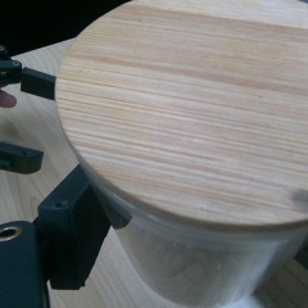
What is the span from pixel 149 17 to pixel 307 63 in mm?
41

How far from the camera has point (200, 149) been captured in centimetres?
5.0

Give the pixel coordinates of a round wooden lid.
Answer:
[231,108]

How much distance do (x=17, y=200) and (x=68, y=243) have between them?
20.6 centimetres

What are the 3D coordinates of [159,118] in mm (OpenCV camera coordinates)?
(1, -7, 54)

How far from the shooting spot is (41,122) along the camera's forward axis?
324 mm

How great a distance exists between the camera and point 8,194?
258 mm

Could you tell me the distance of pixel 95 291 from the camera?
195 millimetres

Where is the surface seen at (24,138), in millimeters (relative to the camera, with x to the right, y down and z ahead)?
(-135, -17, 308)

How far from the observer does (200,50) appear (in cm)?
6.4

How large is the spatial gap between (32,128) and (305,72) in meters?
0.306

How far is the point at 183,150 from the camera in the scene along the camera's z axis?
0.050 metres

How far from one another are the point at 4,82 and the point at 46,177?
9.2cm

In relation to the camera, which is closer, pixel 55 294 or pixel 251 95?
pixel 251 95

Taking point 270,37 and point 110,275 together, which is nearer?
point 270,37

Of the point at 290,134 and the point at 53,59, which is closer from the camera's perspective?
the point at 290,134

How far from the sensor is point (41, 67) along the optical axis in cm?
40.4

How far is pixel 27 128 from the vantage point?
0.318 meters
